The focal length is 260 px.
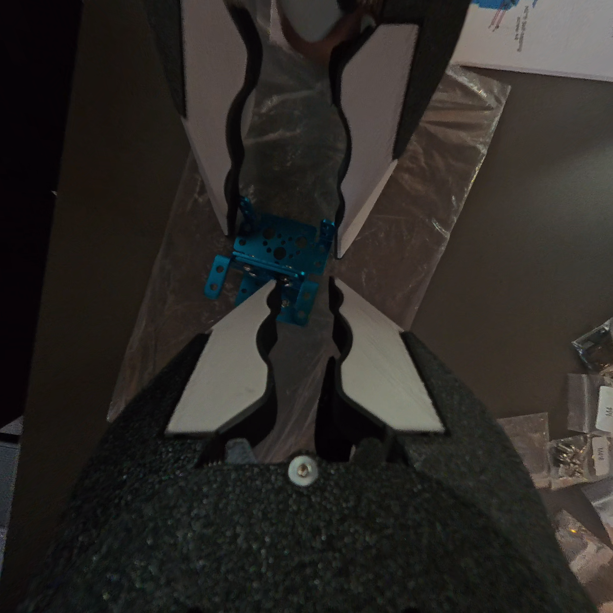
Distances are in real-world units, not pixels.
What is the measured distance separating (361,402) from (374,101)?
4.29 inches

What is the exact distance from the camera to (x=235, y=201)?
0.148m

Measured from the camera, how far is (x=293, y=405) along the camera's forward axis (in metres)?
0.183

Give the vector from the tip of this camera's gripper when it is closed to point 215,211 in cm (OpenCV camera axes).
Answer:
(-5.4, -4.2, 0.1)

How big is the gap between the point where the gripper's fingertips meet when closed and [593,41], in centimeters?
23.9

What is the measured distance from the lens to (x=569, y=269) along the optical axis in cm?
17.8

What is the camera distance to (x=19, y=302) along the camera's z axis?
0.171 meters

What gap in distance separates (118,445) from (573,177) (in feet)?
0.907

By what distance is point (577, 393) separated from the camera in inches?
7.27

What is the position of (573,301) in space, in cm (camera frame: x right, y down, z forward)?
(18.8, -0.4, 18.1)

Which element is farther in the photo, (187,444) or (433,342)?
(433,342)

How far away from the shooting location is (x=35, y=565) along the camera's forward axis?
189 mm

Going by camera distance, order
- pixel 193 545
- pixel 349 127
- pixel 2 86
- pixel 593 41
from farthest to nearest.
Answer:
1. pixel 593 41
2. pixel 2 86
3. pixel 349 127
4. pixel 193 545

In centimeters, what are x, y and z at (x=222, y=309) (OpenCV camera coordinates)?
(-5.7, 0.2, 17.5)

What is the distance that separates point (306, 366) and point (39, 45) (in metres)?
0.252

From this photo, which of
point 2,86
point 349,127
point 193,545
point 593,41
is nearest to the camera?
point 193,545

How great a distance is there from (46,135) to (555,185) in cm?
33.3

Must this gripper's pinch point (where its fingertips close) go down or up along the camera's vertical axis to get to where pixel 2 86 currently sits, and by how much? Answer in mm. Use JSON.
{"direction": "up", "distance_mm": 106}

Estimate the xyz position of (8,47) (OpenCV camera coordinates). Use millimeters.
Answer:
(-164, -142, 141)

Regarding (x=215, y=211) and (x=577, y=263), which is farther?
(x=577, y=263)

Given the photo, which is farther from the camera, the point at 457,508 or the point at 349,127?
the point at 349,127

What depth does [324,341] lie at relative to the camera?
0.179 m

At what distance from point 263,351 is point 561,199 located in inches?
8.72

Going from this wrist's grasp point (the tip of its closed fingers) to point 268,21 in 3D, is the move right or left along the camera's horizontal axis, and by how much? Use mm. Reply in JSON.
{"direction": "left", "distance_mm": 22}

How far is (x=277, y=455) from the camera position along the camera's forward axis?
0.609 ft

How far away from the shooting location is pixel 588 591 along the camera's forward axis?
0.664ft
